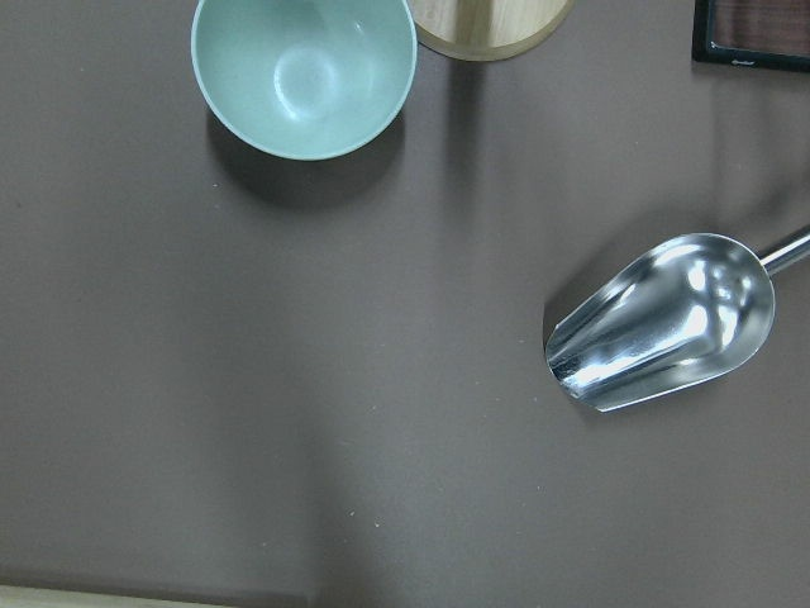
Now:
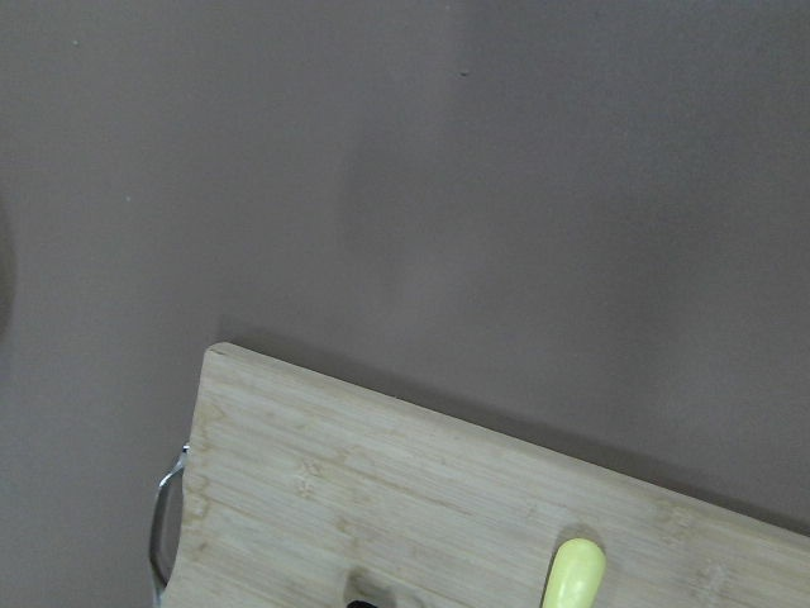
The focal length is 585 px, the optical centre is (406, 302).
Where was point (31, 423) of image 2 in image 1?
out of view
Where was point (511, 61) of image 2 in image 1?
[26, 333]
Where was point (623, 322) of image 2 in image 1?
[132, 496]
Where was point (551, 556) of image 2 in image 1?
out of view
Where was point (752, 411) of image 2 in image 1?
[222, 538]
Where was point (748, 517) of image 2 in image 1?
out of view
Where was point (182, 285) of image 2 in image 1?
out of view
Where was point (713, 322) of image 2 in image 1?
[187, 486]
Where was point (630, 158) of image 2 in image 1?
[116, 389]
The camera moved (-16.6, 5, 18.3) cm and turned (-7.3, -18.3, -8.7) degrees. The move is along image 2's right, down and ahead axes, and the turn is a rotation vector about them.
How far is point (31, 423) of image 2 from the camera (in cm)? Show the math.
Same point in image 1: out of view, so can't triangulate
Depth ≈ 38.0 cm
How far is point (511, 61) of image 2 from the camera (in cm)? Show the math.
Same point in image 1: (26, 333)
Lens distortion: small
With the camera's turn undone = (26, 333) rotated by (7.3, 18.3, 8.7) degrees = (256, 221)
Parallax in x = 256 − 511 = -255 px
Pixels from centre = 256 − 406 = -150 px
Depth = (focal length × move right − pixels from centre × move ahead) / parallax = (585 × (-16.6) − (-150) × 18.3) / (-255) = (-9711 − (-2745)) / (-255) = -6966 / (-255) = 27.3 cm
